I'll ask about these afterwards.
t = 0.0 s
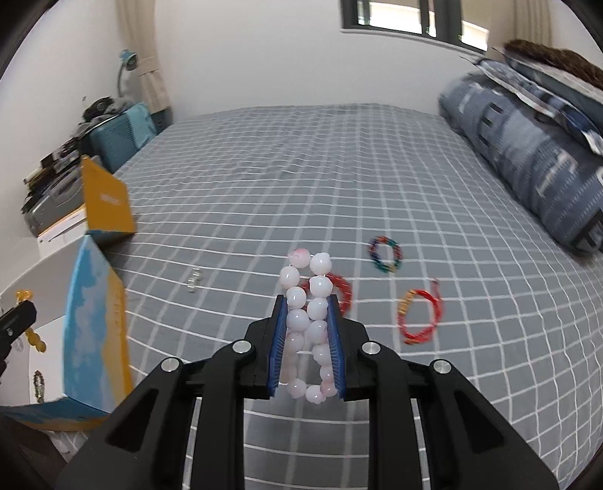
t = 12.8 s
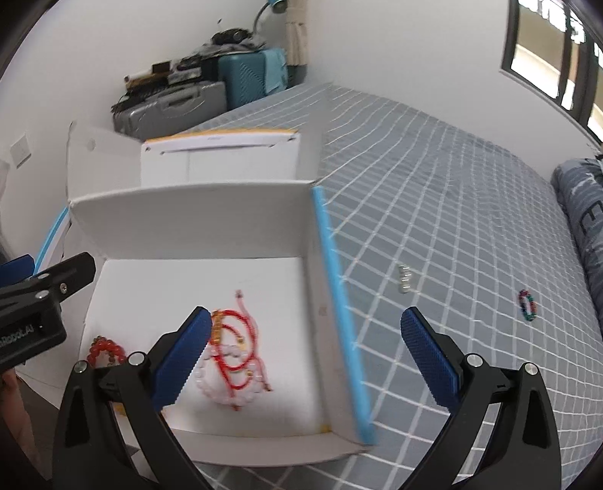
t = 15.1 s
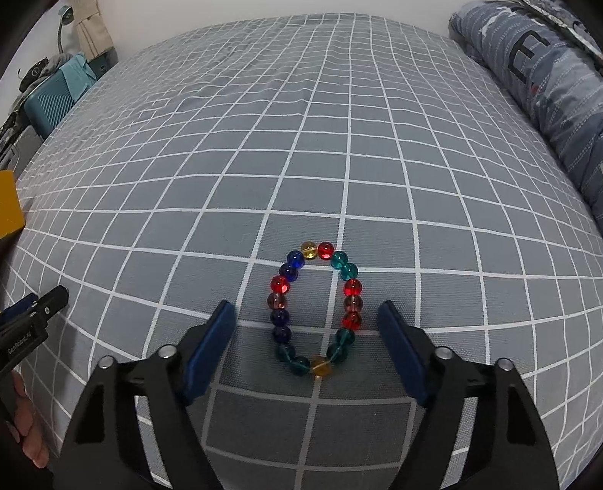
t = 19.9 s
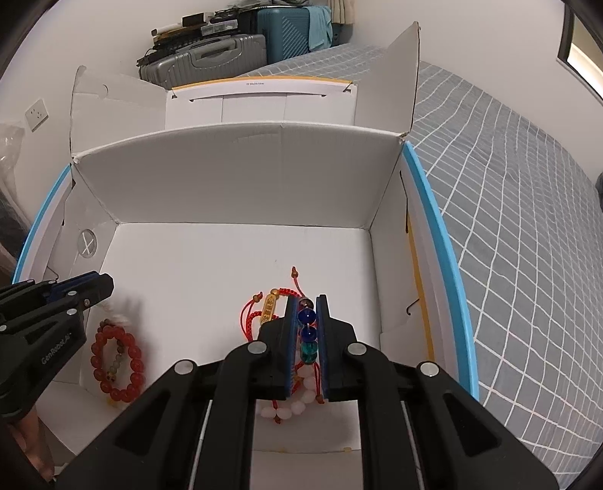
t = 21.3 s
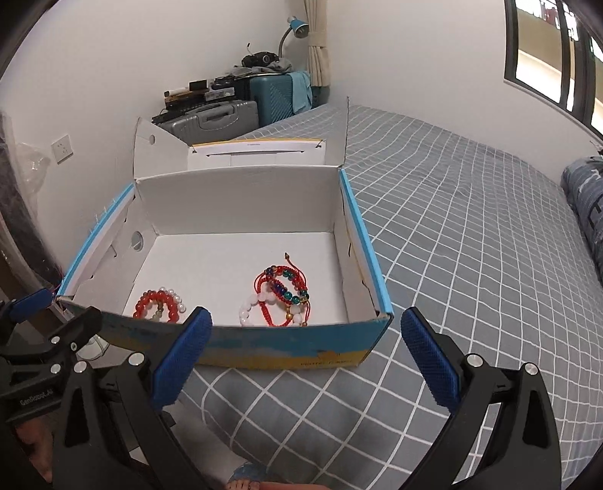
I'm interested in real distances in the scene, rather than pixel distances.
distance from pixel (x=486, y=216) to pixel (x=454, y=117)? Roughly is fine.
72 cm
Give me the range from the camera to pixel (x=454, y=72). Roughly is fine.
70 cm
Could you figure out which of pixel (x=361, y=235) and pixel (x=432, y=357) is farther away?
Pixel (x=361, y=235)
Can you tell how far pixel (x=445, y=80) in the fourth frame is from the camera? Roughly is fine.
62 cm
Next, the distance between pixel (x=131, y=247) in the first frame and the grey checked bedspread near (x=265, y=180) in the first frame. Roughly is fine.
34 cm
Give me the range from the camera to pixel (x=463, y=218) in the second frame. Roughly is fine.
44 cm
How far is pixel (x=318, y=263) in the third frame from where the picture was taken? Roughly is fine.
13 cm
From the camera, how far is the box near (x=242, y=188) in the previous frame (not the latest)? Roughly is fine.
20 cm
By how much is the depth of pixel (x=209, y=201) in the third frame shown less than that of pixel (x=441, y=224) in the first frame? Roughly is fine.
22 cm
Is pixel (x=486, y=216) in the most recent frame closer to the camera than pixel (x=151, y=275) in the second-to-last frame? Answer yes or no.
No
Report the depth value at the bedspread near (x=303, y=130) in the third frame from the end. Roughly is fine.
21 cm
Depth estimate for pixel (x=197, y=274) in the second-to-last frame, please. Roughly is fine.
22 cm
